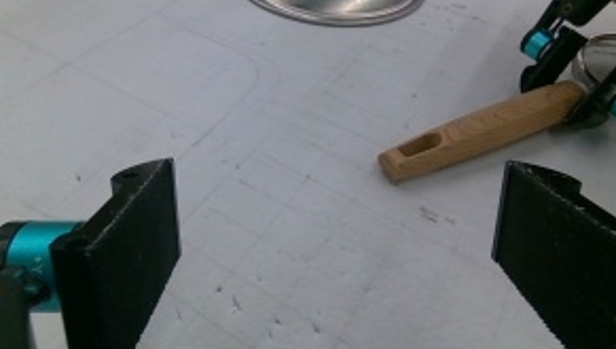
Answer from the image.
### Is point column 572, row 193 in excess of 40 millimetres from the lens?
yes

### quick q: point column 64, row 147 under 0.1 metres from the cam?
no

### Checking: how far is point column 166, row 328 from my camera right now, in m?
0.161

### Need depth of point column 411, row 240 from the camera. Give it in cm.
19.6

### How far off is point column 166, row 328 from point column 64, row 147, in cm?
10.8

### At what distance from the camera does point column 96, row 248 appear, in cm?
6.9

